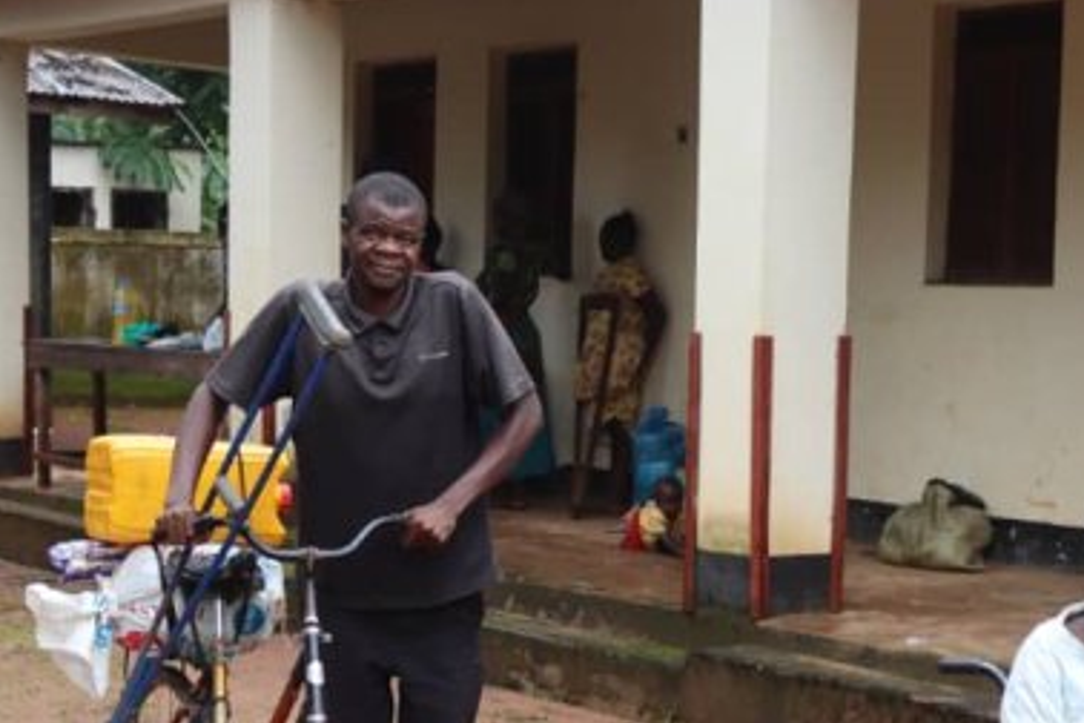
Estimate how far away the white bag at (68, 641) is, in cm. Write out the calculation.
Endpoints: (64, 588), (92, 699)
Real size ≈ 26.7 cm
Size in the image = √((92 − 64)² + (699 − 588)²) = 114 px
Focal length ≈ 2360 px
Depth = focal length × real size / size in the image = 2360 × 26.7 / 114 = 552.7 cm
